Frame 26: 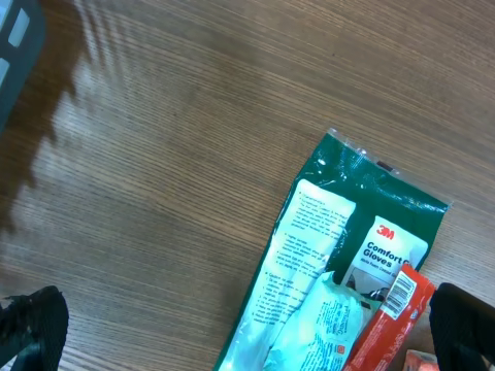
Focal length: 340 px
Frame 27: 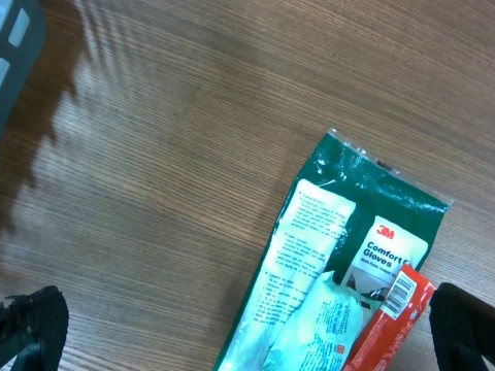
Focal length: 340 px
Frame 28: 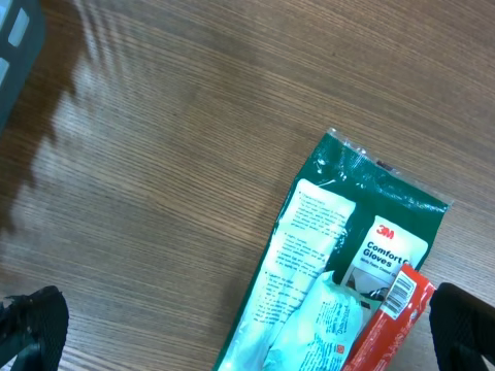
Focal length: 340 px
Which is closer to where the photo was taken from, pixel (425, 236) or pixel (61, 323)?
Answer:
The closer one is pixel (61, 323).
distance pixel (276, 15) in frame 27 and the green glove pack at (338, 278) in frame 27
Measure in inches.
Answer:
approx 8.7 in
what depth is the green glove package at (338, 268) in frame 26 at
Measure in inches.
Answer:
Its depth is about 10.6 in.
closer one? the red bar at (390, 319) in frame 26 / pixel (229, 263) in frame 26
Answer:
the red bar at (390, 319) in frame 26
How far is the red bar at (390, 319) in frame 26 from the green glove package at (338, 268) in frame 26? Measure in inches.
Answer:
About 2.1 in.
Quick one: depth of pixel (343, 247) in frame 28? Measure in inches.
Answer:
It's about 10.6 in away.
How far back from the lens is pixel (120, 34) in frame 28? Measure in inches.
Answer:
Somewhere near 10.2 in.
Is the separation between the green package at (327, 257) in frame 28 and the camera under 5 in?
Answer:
Nope.
